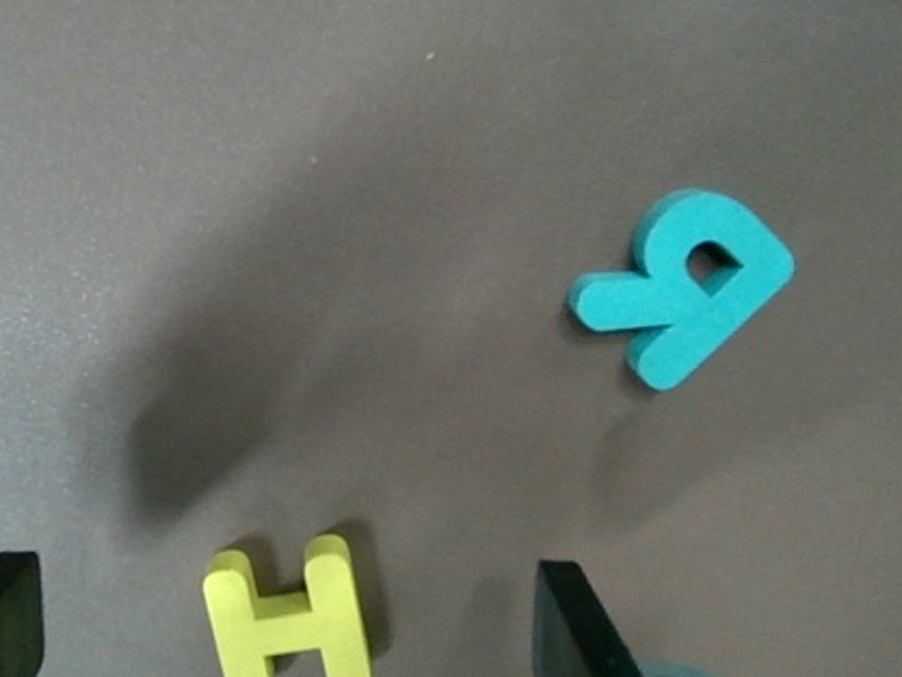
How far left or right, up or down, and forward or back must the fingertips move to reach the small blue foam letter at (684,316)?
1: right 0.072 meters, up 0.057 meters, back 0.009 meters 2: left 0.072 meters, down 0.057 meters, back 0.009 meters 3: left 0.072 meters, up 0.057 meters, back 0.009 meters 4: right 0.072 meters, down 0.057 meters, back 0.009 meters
1
